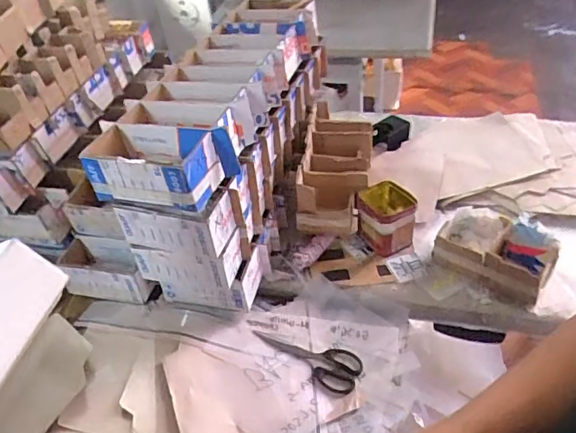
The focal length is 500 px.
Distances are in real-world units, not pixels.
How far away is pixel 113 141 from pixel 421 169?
633 millimetres

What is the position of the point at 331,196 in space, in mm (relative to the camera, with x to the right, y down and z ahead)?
(80, -36, 917)

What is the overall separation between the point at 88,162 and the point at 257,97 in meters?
0.272

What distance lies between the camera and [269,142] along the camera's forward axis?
2.755ft

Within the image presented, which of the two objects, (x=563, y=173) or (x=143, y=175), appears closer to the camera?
(x=143, y=175)

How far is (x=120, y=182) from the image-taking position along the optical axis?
65.7 centimetres

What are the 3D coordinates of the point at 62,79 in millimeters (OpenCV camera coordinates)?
(-427, -259, 949)

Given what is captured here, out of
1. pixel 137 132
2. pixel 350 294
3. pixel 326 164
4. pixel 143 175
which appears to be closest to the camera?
pixel 143 175

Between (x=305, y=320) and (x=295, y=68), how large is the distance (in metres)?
0.473

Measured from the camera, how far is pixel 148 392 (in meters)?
0.738

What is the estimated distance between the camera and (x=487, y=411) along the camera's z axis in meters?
0.409

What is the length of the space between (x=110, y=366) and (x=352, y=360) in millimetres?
378

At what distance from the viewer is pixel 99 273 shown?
2.760 ft

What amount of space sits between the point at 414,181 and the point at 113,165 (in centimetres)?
63.1

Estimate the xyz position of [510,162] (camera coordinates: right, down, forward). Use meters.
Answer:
(0.456, -0.110, 1.030)

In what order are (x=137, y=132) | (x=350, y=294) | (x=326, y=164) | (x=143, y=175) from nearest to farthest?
(x=143, y=175), (x=137, y=132), (x=350, y=294), (x=326, y=164)

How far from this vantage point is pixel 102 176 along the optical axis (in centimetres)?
66.0

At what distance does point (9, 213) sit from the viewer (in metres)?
0.850

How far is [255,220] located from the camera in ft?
2.746

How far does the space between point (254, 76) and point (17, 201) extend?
17.93 inches

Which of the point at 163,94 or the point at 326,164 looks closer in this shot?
the point at 163,94

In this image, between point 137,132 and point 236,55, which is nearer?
point 137,132

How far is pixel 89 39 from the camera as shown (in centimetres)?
103.5
